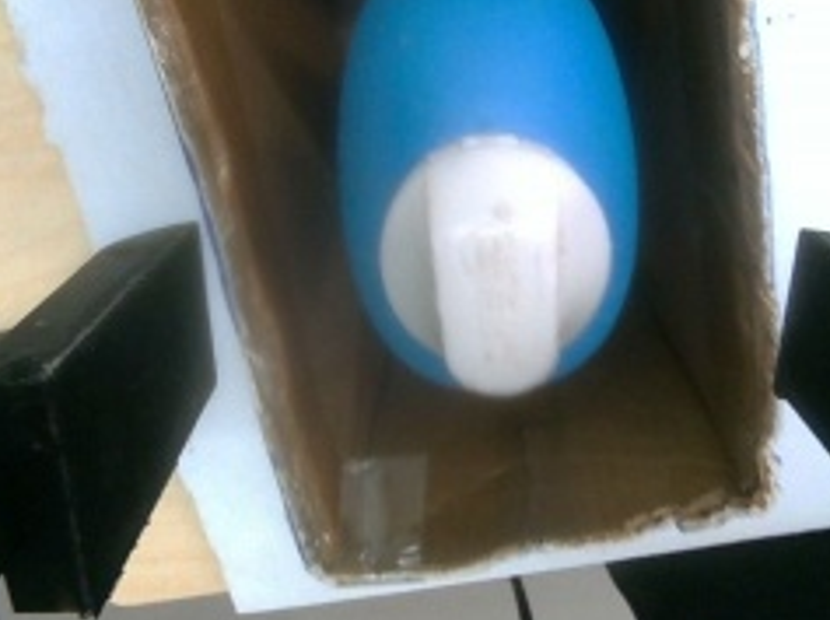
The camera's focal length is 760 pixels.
Of the white cap seen at (x=495, y=243) and the blue bottle, the narrower object in reality is the white cap.
Considering only the image's vertical axis, the way the cardboard box seen at (x=439, y=481) lies from the white cap seen at (x=495, y=243) is down.
versus the cardboard box seen at (x=439, y=481), the white cap seen at (x=495, y=243) in camera depth: closer
Vertical direction of the cardboard box seen at (x=439, y=481) from the blue bottle in the frame: down
